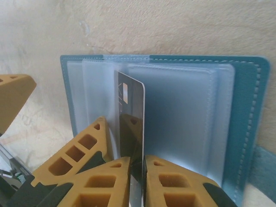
For the fingers to point straight at the dark card at (132,107), how much horizontal and vertical travel is needed? A rough figure will do.
Move 4mm to the left and 25mm up to align with the dark card at (132,107).
Along the tool's pointing axis, how far past the tip is the dark card at (132,107)? A rough figure will do.
That'd be 19mm.
